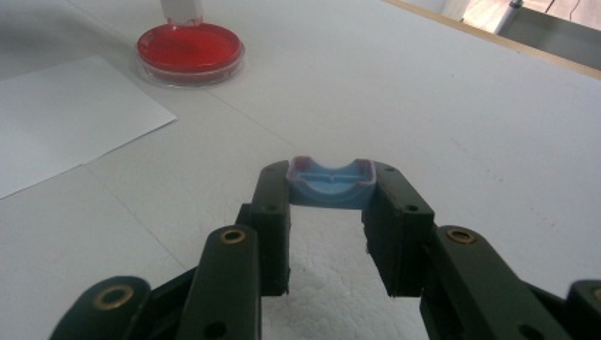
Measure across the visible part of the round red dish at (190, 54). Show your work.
True size ≈ 7.1 cm
Opposite edges: (139, 54), (241, 54)
Apparent size = 241 - 139 = 102 px
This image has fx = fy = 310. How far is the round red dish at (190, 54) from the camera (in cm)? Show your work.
Distance = focal length · true size / apparent size = 310 · 7.1 / 102 = 21.6 cm
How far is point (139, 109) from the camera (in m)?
0.20
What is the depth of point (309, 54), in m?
0.27
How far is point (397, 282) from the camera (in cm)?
7.1
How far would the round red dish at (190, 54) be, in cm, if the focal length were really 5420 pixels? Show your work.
Distance = focal length · true size / apparent size = 5420 · 7.1 / 102 = 377.3 cm
